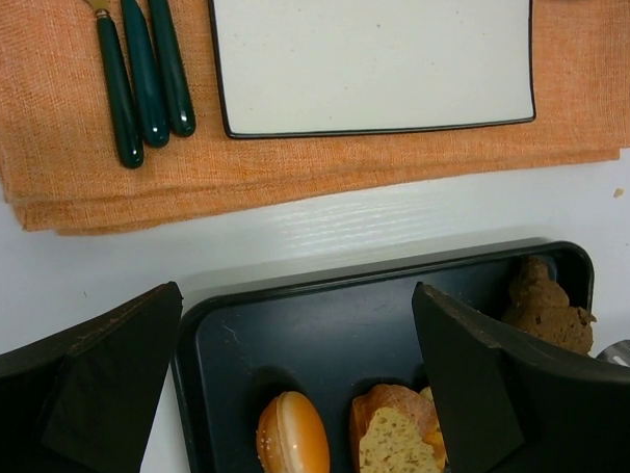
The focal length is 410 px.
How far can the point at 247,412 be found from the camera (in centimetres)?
30.8

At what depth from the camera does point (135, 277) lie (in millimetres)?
267

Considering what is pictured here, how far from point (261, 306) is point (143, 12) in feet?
0.65

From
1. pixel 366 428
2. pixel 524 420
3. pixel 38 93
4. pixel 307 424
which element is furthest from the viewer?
pixel 366 428

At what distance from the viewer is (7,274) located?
9.72 inches

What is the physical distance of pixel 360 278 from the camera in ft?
0.95

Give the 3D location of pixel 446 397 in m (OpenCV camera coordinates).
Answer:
(0.037, 0.045, 0.113)

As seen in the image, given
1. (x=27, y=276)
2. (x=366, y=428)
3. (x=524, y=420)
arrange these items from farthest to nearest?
(x=366, y=428) → (x=27, y=276) → (x=524, y=420)

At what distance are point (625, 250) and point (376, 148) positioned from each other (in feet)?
0.91

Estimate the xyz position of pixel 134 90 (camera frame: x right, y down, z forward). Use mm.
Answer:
(-103, -83, 231)

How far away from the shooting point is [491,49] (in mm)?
275

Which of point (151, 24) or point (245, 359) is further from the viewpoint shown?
point (245, 359)

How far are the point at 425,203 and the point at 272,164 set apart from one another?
0.412 ft

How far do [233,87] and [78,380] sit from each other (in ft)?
0.62

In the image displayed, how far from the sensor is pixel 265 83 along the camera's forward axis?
242 mm

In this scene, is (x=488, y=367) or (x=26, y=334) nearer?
(x=488, y=367)

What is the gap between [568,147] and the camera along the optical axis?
30.8 cm

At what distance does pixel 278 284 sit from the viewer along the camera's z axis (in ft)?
0.96

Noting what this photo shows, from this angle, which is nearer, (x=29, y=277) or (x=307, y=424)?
(x=29, y=277)

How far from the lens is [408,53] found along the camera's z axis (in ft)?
0.87

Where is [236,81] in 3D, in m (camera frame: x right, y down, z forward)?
(-0.045, -0.090, 0.236)

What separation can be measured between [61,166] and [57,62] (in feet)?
0.19

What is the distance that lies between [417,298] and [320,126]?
147 mm
